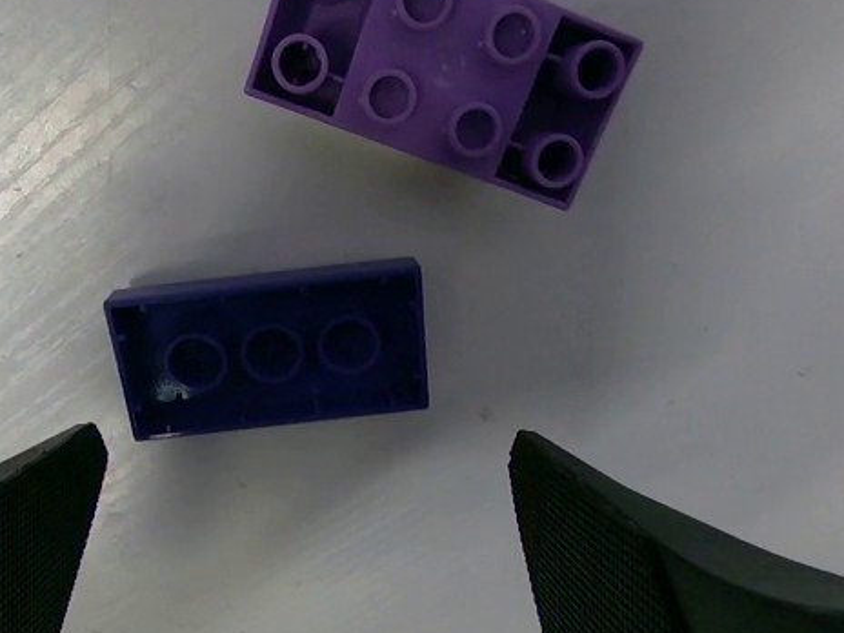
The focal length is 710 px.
### If this photo were mirrored top-to-bottom, would the lighter studded brick at (444,59) appear on the right or left of the dark purple brick at (266,353)? Answer in JSON.
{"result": "right"}

### Put a dot at the midpoint of the lighter studded brick at (444,59) and the dark purple brick at (266,353): is the dark purple brick at (266,353) to the dot's left or right? Answer in JSON.
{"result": "left"}

### In a y-up frame laid over the photo, is the y component of the offset vector from the lighter studded brick at (444,59) toward the dark purple brick at (266,353) negative or positive? Answer in JSON.
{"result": "negative"}

### If y counts upward from the bottom of the image, does min(y of the dark purple brick at (266,353), y of the lighter studded brick at (444,59)) equal the y of the dark purple brick at (266,353)? Answer in JSON.
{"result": "yes"}

